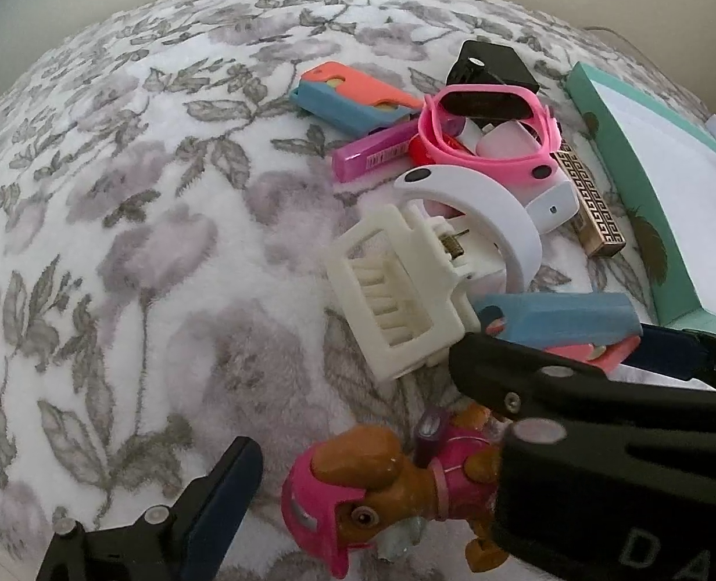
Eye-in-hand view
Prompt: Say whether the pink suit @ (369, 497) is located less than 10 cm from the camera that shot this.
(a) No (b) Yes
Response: b

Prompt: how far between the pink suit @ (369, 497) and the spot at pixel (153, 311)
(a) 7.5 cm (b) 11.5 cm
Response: b

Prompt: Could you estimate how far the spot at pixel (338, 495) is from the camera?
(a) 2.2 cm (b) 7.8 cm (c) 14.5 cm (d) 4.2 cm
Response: b

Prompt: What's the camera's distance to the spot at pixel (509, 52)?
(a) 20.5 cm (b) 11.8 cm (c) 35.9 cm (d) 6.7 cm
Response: a

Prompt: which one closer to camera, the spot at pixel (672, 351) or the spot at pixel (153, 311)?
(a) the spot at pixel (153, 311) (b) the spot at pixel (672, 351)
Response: b

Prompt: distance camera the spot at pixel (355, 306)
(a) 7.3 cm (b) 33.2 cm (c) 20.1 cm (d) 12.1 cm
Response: d

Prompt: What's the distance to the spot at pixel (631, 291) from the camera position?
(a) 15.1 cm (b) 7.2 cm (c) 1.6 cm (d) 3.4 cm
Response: a

